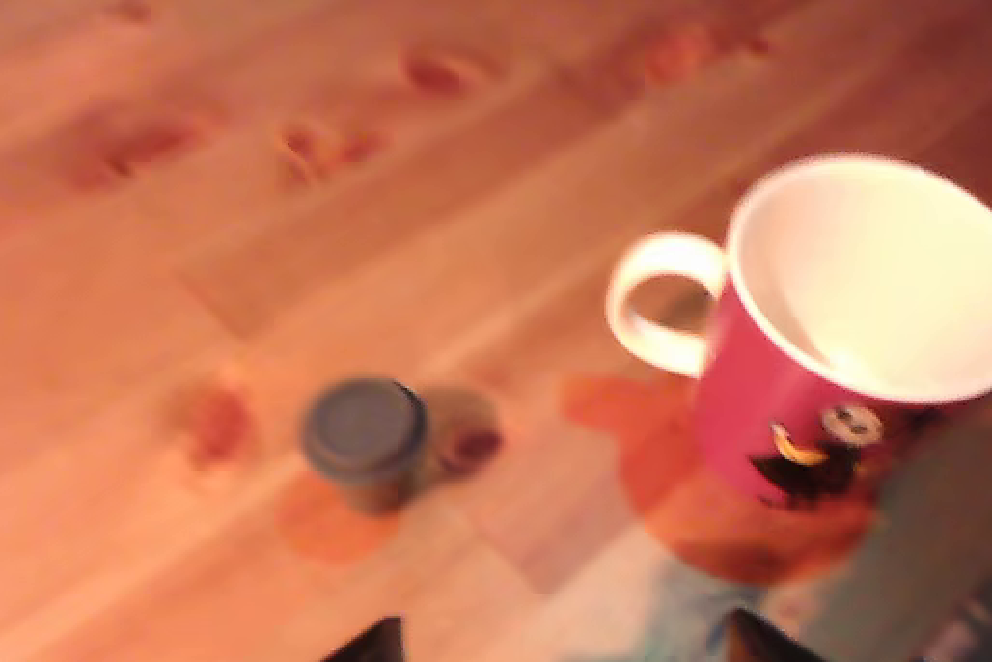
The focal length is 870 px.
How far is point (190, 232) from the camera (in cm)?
32.6
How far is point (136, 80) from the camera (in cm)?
36.3
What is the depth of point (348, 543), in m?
0.270
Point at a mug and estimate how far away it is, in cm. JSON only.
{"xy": [875, 290], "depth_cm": 27.9}
